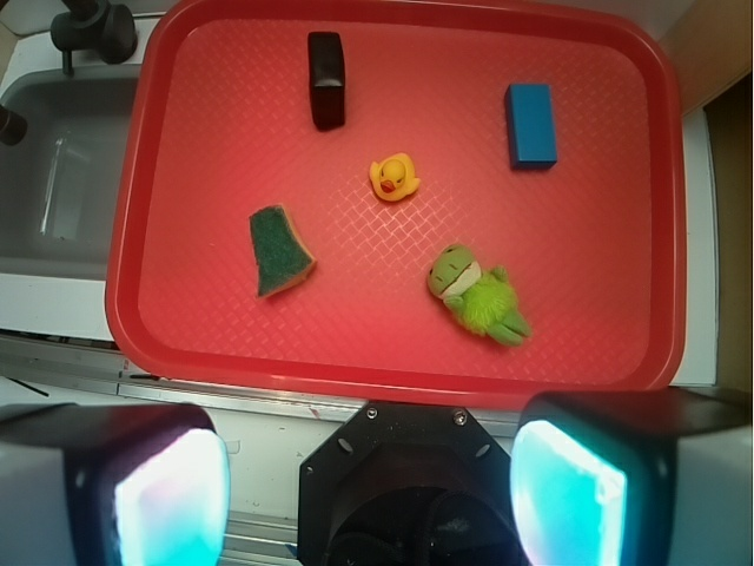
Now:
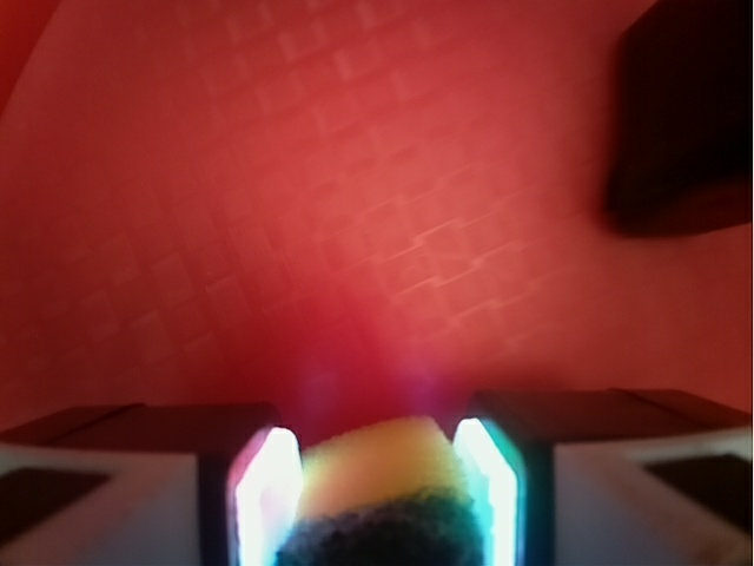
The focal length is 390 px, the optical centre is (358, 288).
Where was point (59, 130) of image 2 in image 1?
[163, 145]
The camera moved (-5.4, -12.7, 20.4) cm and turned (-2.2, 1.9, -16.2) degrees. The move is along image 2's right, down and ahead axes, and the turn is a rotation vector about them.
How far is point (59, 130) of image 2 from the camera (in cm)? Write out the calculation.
Same point in image 1: (163, 145)
Lens distortion: too large to triangulate
Depth ≈ 8.5 cm
